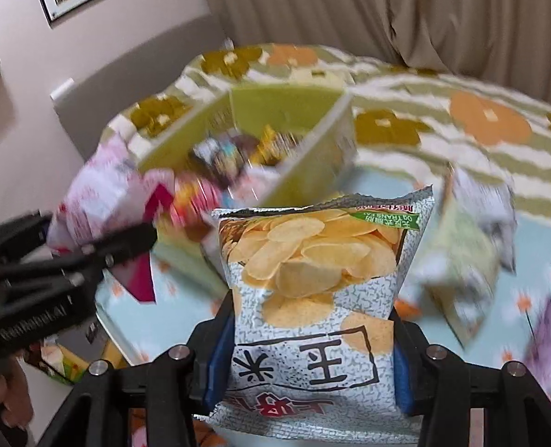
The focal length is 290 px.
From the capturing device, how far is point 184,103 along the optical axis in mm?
1096

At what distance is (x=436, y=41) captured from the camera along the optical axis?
0.892 m

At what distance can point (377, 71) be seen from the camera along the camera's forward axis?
1.030m

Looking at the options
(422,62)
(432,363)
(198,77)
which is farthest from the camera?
(198,77)

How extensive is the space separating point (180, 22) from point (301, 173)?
1.538 meters

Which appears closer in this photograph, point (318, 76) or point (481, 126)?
point (481, 126)

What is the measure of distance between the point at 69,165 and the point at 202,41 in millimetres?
973

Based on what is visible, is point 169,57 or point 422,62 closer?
point 422,62

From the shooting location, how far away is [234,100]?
48.6 centimetres

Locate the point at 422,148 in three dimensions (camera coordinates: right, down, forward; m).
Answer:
(0.388, -0.203, 0.668)

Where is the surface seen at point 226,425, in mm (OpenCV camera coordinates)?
(-22, 82, 94)

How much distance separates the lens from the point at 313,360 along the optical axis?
82mm

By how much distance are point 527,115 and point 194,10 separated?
5.651 ft

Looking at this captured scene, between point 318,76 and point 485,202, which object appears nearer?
point 485,202

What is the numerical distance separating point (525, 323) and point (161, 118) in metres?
1.271

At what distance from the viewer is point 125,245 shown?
17.5 cm

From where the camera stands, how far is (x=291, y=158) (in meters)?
0.283

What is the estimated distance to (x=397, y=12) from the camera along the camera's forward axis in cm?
87.5

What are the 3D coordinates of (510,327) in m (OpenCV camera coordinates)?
(0.253, 0.116, 0.216)

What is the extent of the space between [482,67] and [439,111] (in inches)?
21.63

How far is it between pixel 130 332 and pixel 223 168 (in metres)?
0.276

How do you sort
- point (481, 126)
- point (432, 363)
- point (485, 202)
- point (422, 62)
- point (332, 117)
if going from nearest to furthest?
1. point (432, 363)
2. point (485, 202)
3. point (332, 117)
4. point (481, 126)
5. point (422, 62)

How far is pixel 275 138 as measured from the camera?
1.389 feet
